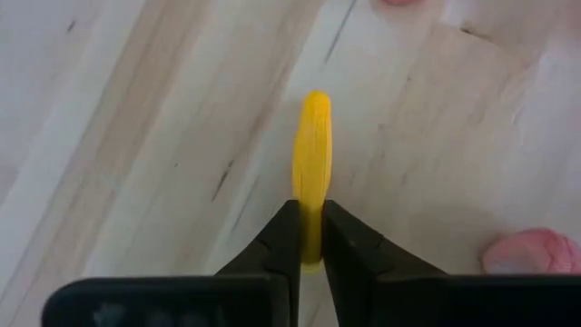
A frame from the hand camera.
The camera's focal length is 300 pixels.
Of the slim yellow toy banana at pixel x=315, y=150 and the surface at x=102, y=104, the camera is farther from the surface at x=102, y=104.
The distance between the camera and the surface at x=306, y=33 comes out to 124 millimeters.
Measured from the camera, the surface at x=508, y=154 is 114 millimeters away.
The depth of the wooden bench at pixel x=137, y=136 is 122 millimeters.
